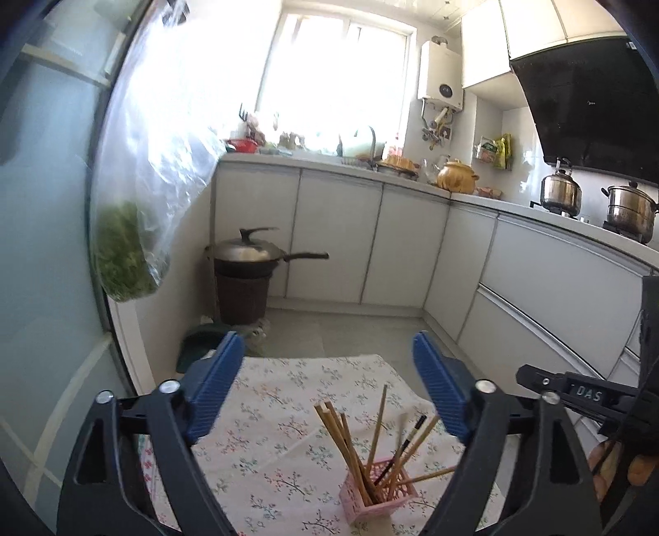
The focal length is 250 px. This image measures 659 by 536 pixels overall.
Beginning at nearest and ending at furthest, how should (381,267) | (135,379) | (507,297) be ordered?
1. (135,379)
2. (507,297)
3. (381,267)

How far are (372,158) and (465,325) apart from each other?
1.11 m

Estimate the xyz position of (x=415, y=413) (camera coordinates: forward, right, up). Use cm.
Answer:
(46.7, 18.6, -31.4)

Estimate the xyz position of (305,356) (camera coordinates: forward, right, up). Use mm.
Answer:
(1026, -102, -365)

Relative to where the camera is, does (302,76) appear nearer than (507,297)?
No

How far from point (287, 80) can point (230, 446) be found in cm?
203.3

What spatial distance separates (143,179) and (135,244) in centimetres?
6.5

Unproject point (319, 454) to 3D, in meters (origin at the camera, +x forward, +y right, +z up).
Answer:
(0.355, -0.018, -0.320)

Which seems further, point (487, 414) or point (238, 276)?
point (238, 276)

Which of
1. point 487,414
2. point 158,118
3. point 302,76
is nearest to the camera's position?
point 487,414

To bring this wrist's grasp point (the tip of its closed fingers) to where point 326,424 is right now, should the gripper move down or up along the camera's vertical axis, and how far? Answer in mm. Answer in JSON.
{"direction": "down", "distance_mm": 129}

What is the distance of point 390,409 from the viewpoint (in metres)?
0.47

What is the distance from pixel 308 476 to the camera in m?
0.31

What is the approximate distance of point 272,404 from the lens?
1.455ft

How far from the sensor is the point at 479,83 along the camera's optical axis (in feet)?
3.48

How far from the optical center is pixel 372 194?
3.866 feet

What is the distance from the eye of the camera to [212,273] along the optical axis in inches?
33.46

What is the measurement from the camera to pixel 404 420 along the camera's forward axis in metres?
0.43

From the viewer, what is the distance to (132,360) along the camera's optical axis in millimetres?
323

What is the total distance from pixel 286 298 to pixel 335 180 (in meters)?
0.64

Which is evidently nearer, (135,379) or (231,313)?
(135,379)

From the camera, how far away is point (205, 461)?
0.942 ft

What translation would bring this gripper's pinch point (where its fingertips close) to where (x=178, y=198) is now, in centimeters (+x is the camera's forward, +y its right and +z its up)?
(10.5, -16.5, 11.2)

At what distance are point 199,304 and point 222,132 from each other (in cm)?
81.0

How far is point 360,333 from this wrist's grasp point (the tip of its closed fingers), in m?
1.17

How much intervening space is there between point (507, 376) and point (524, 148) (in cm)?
140.9

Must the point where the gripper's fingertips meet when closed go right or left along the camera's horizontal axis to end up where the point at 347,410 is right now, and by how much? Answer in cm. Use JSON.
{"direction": "right", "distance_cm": 3.5}
